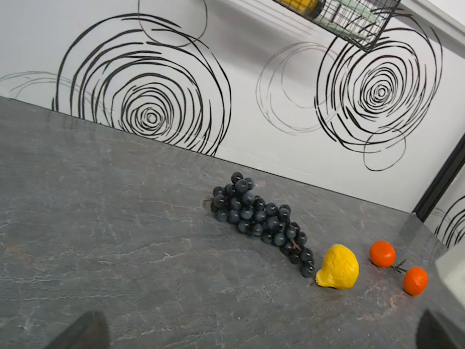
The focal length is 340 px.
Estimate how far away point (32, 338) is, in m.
0.262
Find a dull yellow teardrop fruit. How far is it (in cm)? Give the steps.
Pixel: (338, 273)
Edges: (323, 261), (357, 277)
Apparent span = sqrt((357 - 323)**2 + (277 - 261)**2) = 38 px
Real span ~ 4.9 cm
Depth = focal length * real span / apparent span = 340 * 4.9 / 38 = 43.8 cm
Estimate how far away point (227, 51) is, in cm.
64.9
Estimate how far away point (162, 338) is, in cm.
30.9
